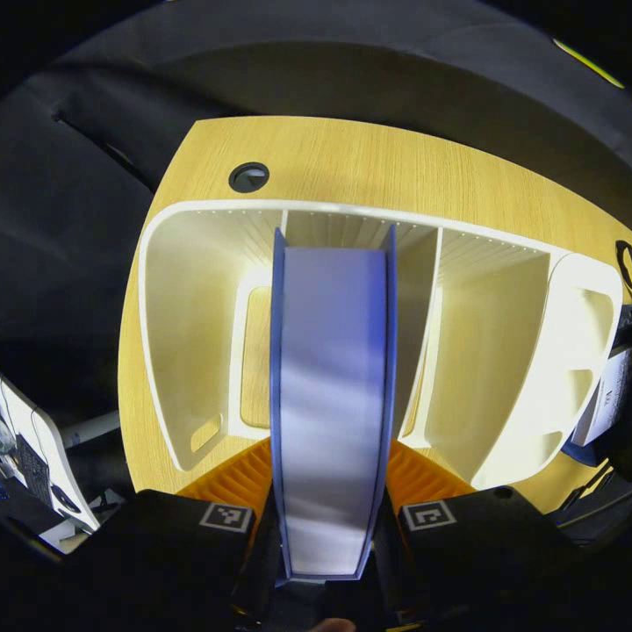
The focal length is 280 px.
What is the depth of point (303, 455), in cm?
9.5
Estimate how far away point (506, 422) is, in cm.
14.8
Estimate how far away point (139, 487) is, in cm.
27.3
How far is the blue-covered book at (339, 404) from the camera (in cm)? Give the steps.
Real span ≈ 4.5 cm
Edge pixels: (270, 404), (393, 404)
Apparent span = 393 − 270 = 123 px
Distance = focal length × real span / apparent span = 280 × 4.5 / 123 = 10.2 cm
